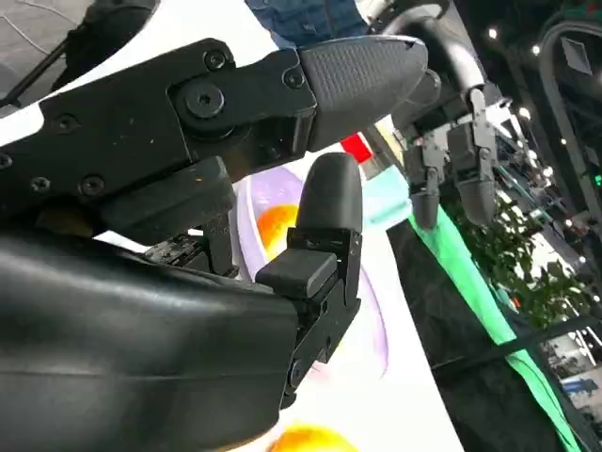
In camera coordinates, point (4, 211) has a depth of 0.060 m.
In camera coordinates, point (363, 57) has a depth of 0.086 m.
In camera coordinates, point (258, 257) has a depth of 0.273 m.
